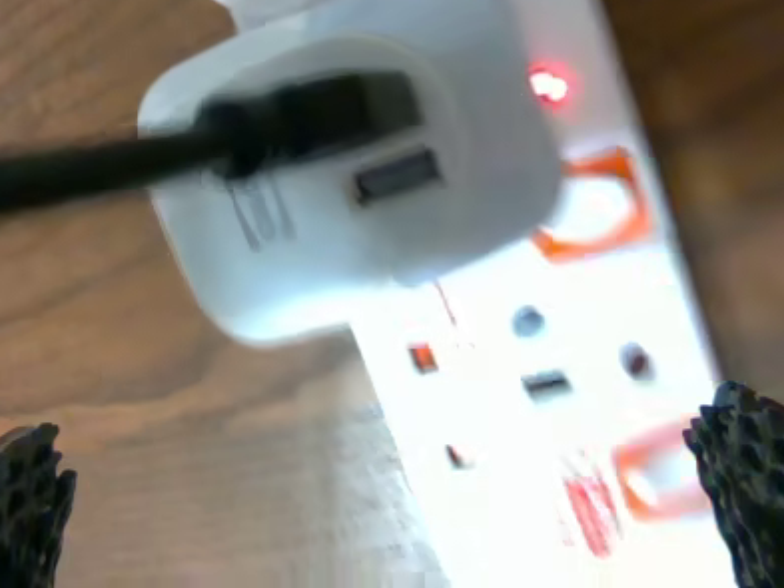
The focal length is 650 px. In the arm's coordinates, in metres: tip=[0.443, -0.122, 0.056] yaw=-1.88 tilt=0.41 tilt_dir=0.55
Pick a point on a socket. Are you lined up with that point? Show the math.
Socket: at (521, 359)
Spot straight below the gripper: (418, 362)
Error right in the picture ≈ 0.021 m
Error up in the picture ≈ 0.003 m
Picture right, in the arm's axes = (cos(yaw), sin(yaw)) = (cos(-1.88), sin(-1.88)) = (-0.304, -0.953)
Picture up, in the arm's axes = (-sin(yaw), cos(yaw)) = (0.953, -0.304)
Move = error right × picture right + error up × picture up = 0.021 × (-0.304, -0.953) + 0.003 × (0.953, -0.304) = (-0.004, -0.021) m
New position = tip + move = (0.443, -0.122) + (-0.004, -0.021) = (0.439, -0.143) m
Distance to move = √((-0.004)² + (-0.021)²) = 0.021 m
Lined up (within 0.02 m)? 0.021 ≥ 0.02, so no
